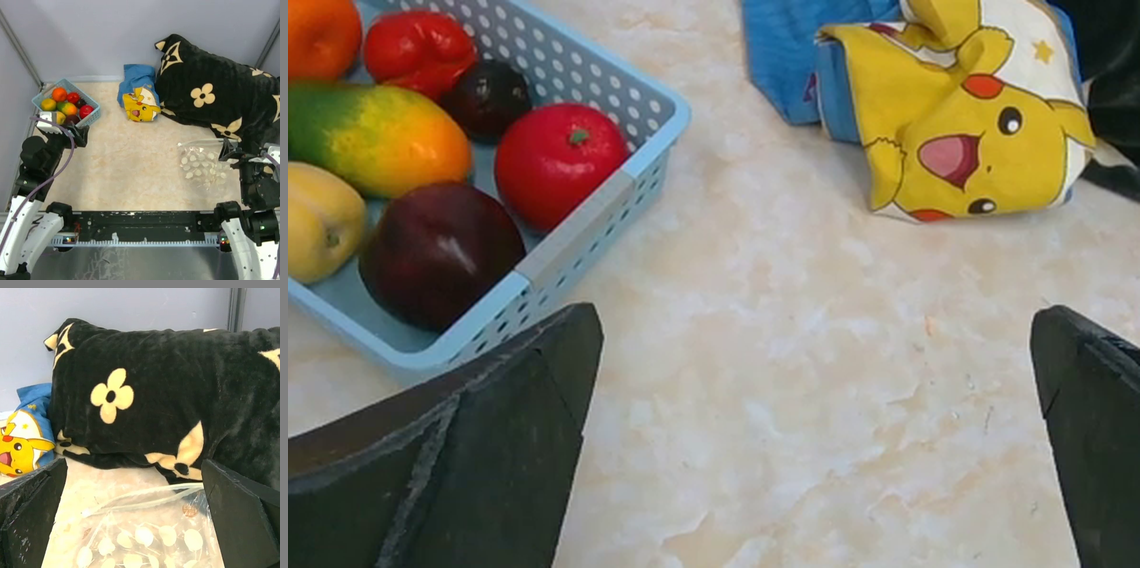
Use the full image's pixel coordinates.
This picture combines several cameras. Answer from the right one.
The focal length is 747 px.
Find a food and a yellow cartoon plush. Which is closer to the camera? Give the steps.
Food: pixel (403, 153), depth ≈ 40.6 cm
Yellow cartoon plush: pixel (965, 134), depth ≈ 48.3 cm
Depths: 40.6 < 48.3
Closer: food
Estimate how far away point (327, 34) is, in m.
0.44
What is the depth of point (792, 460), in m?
0.41
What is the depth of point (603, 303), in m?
0.44
